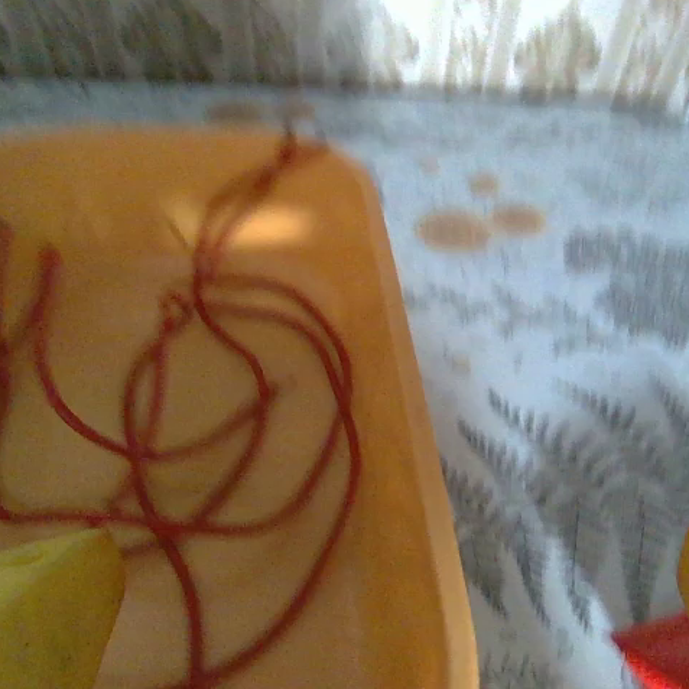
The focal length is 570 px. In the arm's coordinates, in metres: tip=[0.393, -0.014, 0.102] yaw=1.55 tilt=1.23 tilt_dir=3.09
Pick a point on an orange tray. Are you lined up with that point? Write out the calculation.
Orange tray: pixel (119, 198)
Spot straight below the gripper: (380, 673)
Gap right in the picture ≈ -0.107 m
Gap up in the picture ≈ 0.161 m
Picture right, in the arm's axes = (cos(yaw), sin(yaw)) = (cos(1.55), sin(1.55)) = (0.021, 1.000)
Picture up, in the arm's axes = (-sin(yaw), cos(yaw)) = (-1.000, 0.021)
Move = gap right × picture right + gap up × picture up = -0.107 × (0.021, 1.000) + 0.161 × (-1.000, 0.021) = (-0.163, -0.104) m
New position = tip + move = (0.393, -0.014) + (-0.163, -0.104) = (0.230, -0.118) m
Length of the move = √((-0.163)² + (-0.104)²) = 0.193 m
Lined up (within 0.02 m)? 0.193 ≥ 0.02, so no
